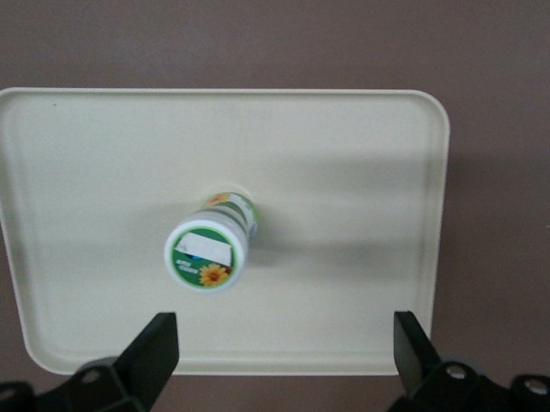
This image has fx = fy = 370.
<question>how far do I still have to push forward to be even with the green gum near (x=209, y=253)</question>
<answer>0.091 m ahead.</answer>
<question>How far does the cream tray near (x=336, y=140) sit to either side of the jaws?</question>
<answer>Roughly 0.031 m to the right for the cream tray near (x=336, y=140).</answer>
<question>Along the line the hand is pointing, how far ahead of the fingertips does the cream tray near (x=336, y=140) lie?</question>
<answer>About 0.171 m along the axis.</answer>
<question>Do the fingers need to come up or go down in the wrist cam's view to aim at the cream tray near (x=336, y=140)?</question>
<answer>Up, in the camera frame.</answer>
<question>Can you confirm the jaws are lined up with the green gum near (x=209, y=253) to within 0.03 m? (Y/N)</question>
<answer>N</answer>
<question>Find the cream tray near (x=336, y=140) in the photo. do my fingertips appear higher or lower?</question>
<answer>The fingertips are lower in the photo.</answer>
